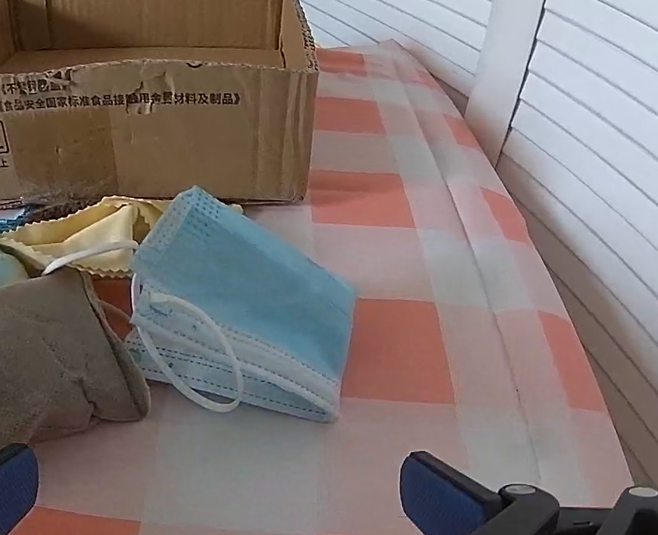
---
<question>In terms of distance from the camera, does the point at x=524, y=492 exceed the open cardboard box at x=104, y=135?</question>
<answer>No</answer>
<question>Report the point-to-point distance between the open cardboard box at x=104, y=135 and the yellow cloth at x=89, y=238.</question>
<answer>77 mm</answer>
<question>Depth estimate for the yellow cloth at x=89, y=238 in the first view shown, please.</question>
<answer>206 mm</answer>
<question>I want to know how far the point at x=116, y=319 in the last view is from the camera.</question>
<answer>210 mm</answer>
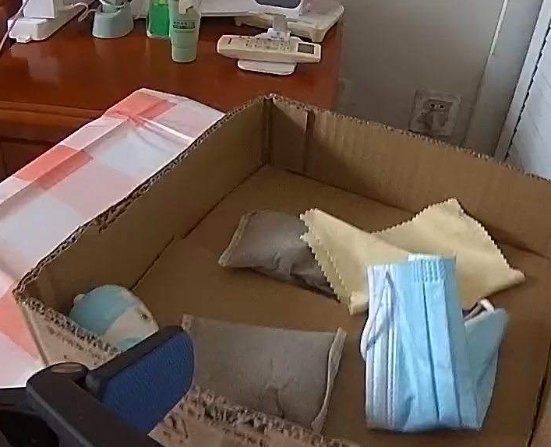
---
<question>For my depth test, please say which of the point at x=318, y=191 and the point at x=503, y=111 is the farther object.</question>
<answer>The point at x=503, y=111</answer>
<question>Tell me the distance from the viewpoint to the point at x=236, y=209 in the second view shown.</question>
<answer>415 mm</answer>
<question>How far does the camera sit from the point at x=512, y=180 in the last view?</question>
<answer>374 mm</answer>
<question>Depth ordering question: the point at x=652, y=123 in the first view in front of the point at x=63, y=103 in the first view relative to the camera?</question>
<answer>No</answer>
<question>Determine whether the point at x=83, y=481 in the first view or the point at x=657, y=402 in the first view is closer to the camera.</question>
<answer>The point at x=83, y=481 in the first view</answer>
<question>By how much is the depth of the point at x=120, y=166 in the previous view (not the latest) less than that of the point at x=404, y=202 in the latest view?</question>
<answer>153 mm</answer>
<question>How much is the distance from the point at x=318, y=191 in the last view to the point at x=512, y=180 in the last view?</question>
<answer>146 mm</answer>
